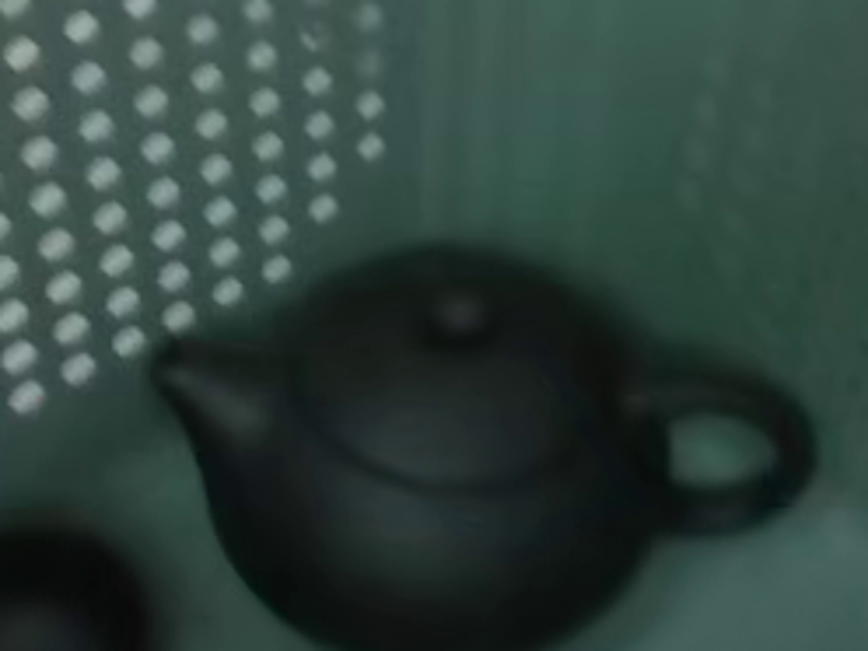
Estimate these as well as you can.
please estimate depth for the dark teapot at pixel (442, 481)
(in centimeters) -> It's 35.0 centimeters away.
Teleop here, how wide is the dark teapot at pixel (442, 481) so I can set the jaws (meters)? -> About 0.085 meters.
